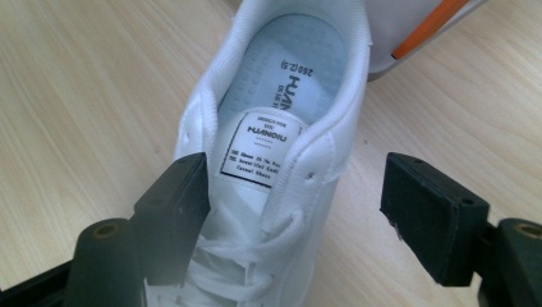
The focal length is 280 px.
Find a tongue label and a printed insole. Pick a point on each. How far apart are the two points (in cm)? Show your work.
Tongue label: at (267, 132), depth ≈ 15.0 cm
Printed insole: at (288, 77), depth ≈ 17.4 cm
Gap in the image plane ≈ 3.8 cm
Depth gap = 17.4 - 15.0 = 2.4 cm
Straight-line distance = √(gap in the image plane² + depth gap²) = √(3.8² + 2.4²) = 4.5 cm
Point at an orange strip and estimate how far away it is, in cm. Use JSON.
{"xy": [417, 39], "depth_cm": 19.6}
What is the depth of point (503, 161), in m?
0.202
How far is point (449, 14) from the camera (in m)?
0.187
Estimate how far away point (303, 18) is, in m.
0.175
